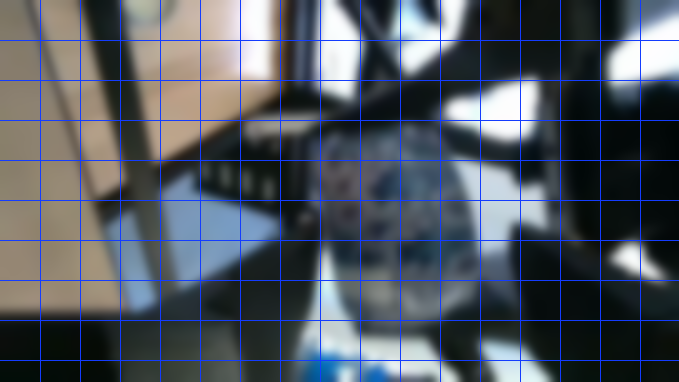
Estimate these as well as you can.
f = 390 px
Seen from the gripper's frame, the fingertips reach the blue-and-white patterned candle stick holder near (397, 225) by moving 0.006 meters left, 0.010 meters up and 0.011 meters back.
